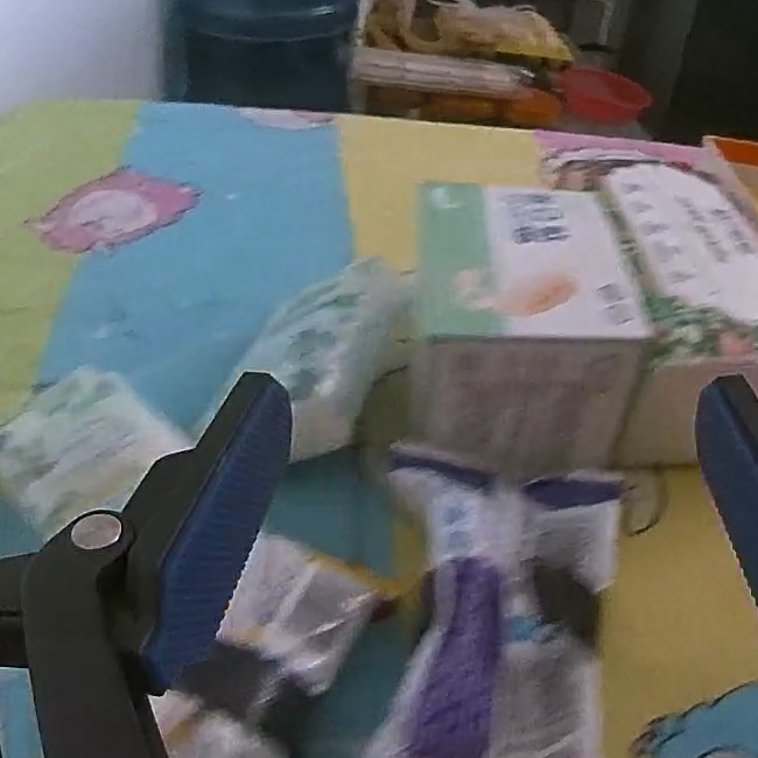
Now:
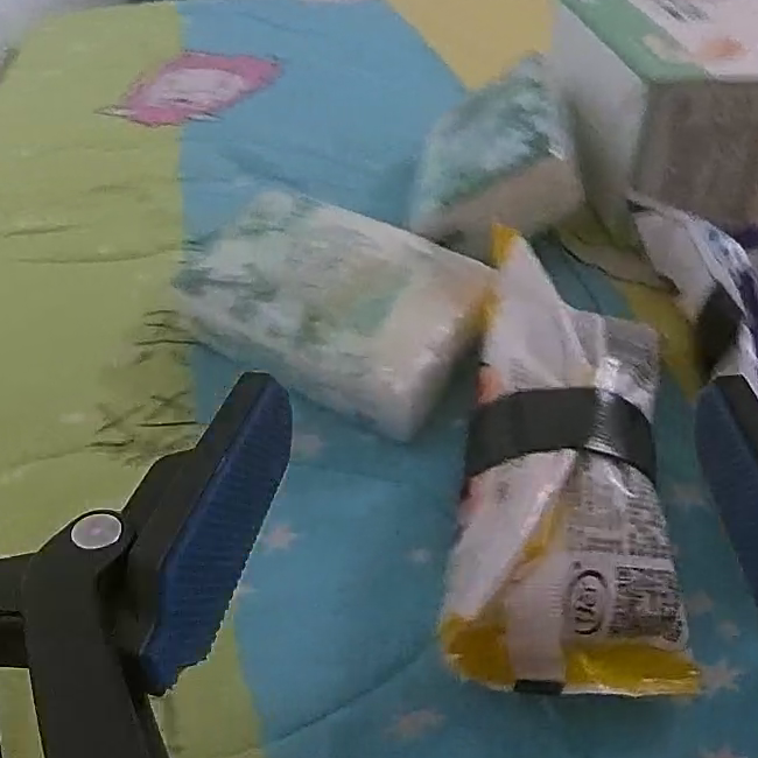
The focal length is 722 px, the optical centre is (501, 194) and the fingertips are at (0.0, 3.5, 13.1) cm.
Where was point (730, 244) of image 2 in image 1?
[483, 519]
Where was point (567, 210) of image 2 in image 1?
[334, 445]
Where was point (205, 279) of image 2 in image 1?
[4, 442]
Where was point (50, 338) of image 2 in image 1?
out of view
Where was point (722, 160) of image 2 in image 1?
[526, 412]
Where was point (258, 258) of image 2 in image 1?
[45, 434]
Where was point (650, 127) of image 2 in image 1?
[432, 378]
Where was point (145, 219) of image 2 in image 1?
[10, 353]
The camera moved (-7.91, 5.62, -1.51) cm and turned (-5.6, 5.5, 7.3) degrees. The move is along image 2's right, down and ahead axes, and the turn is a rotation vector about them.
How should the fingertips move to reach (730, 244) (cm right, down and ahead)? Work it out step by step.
Same point in image 1: (483, 519)
Lens distortion: large, but it mostly cancels out here
With the camera's turn undone = (483, 519) rotated by (5.6, -5.5, -7.3) degrees = (451, 443)
Shift in x = 451 - 730 = -279 px
Pixels from centre = 451 - 501 = -50 px
Depth = (focal length * move right - pixels from centre * move ahead) / shift = (722 * (-7.91) - (-50) * (-1.51)) / (-279) = (-5711.02 - 75.5) / (-279) = -5786.52 / (-279) = 20.7 cm
Right of the camera: about 6.9 cm
Down from the camera: about 1.5 cm
From the fingertips = (right, down, depth) - fingertips = (6.9, 1.5, 20.7) - (0.0, 3.5, 13.1) = (6.9, -2.0, 7.6) cm
If I closed now, would that point be between the fingertips? no
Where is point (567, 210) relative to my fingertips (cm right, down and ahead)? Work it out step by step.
Same point in image 1: (334, 445)
Lens distortion: large, but it mostly cancels out here
With the camera's turn undone = (334, 445) rotated by (5.6, -5.5, -7.3) degrees = (295, 397)
Shift in x = 295 - 567 = -272 px
Pixels from centre = 295 - 501 = -206 px
Depth = (focal length * move right - pixels from centre * move ahead) / shift = (722 * (-7.91) - (-206) * (-1.51)) / (-272) = (-5711.02 - 311.06) / (-272) = -6022.08 / (-272) = 22.1 cm
Right of the camera = (x - centre x) * depth / focal length = (567 - 501) * 22.1 / 722 = 2.0 cm
Down from the camera = (y - centre y) * depth / focal length = (210 - 194) * 22.1 / 722 = 0.5 cm
From the fingertips = (right, down, depth) - fingertips = (2.0, 0.5, 22.1) - (0.0, 3.5, 13.1) = (2.0, -3.0, 9.0) cm
If I closed now, would that point be between the fingertips? no
